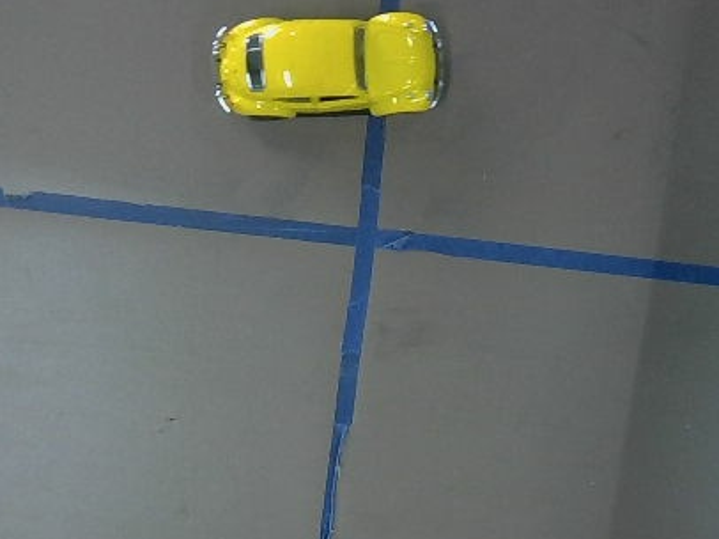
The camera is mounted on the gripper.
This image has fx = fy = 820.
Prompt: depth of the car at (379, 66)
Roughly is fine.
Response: About 15 inches.

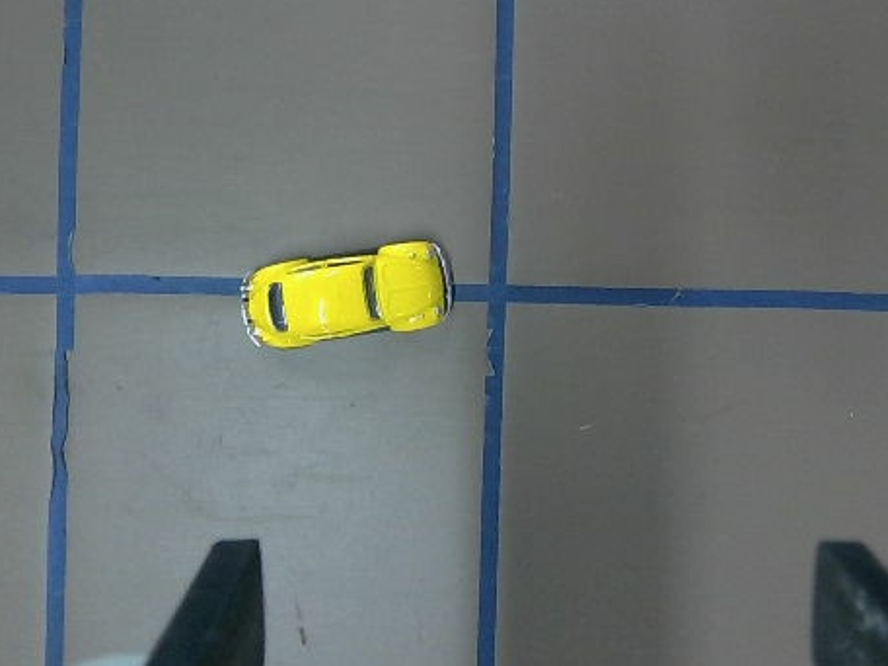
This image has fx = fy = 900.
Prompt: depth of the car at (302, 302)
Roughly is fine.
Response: About 19 inches.

